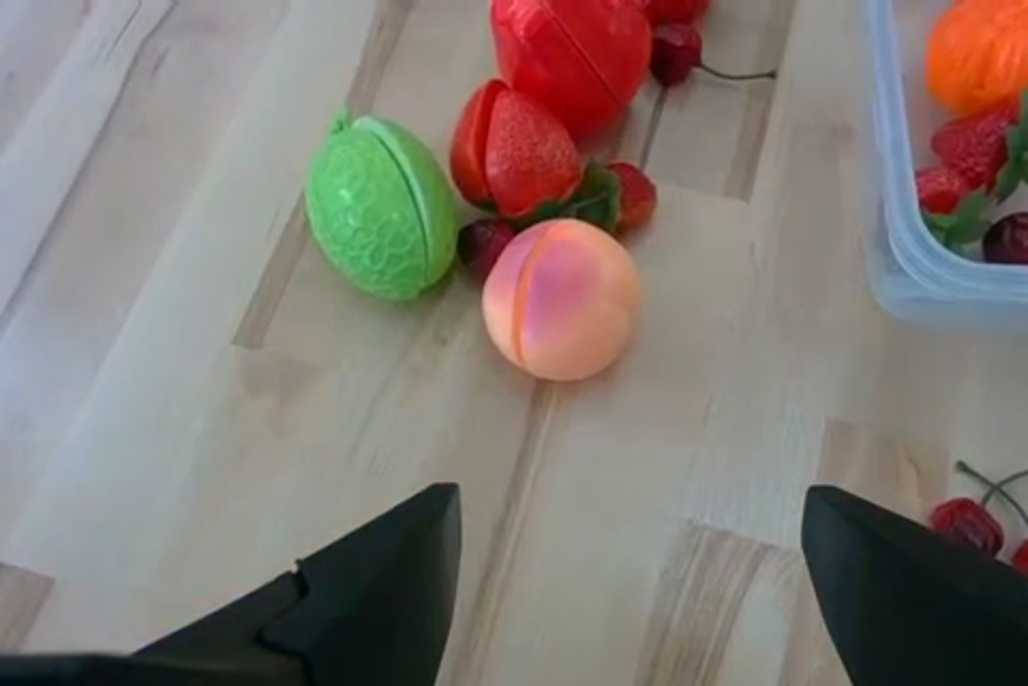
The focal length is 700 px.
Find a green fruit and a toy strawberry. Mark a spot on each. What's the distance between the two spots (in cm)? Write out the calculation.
Green fruit: at (382, 204), depth ~ 23.1 cm
Toy strawberry: at (515, 157), depth ~ 24.2 cm
Gap in the image plane ~ 4.8 cm
Depth gap = 24.2 - 23.1 = 1.1 cm
Distance = sqrt(gap in the image plane**2 + depth gap**2) = sqrt(4.8**2 + 1.1**2) = 4.9 cm
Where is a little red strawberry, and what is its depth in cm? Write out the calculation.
Position in the image: (639, 189)
Edge pixels: (630, 164), (639, 225)
Apparent size = sqrt((639 - 630)**2 + (225 - 164)**2) = 62 px
Real size ~ 2.3 cm
Distance = focal length * real size / apparent size = 700 * 2.3 / 62 = 26.0 cm
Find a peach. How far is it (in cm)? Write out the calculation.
Position in the image: (562, 288)
Edge pixels: (523, 367), (603, 233)
Apparent size = sqrt((603 - 523)**2 + (367 - 233)**2) = 156 px
Real size ~ 5.2 cm
Distance = focal length * real size / apparent size = 700 * 5.2 / 156 = 23.3 cm
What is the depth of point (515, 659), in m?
0.224
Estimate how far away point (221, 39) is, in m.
0.308
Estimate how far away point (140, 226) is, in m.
0.279
